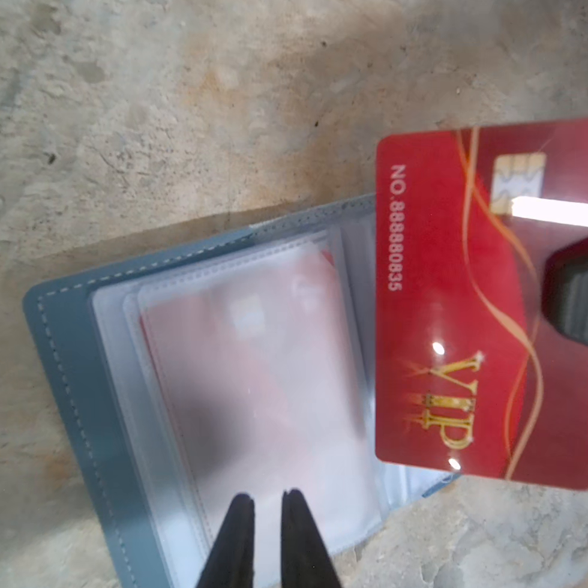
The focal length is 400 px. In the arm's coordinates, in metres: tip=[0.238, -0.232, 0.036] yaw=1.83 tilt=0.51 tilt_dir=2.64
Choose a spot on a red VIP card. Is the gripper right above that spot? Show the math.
Red VIP card: at (500, 400)
Going straight down, the gripper lands at: (236, 470)
Error right in the image ≈ 0.056 m
Error up in the image ≈ 0.024 m
Image right, in the arm's axes = (cos(yaw), sin(yaw)) = (cos(1.83), sin(1.83)) = (-0.256, 0.967)
Image up, in the arm's axes = (-sin(yaw), cos(yaw)) = (-0.967, -0.256)
Move = error right * image right + error up * image up = 0.056 * (-0.256, 0.967) + 0.024 * (-0.967, -0.256) = (-0.038, 0.048) m
Target = tip + move = (0.238, -0.232) + (-0.038, 0.048) = (0.200, -0.184) m
Length of the move = sqrt((-0.038)^2 + 0.048^2) = 0.061 m
Lined up (within 0.02 m)? 0.061 >= 0.02, so no
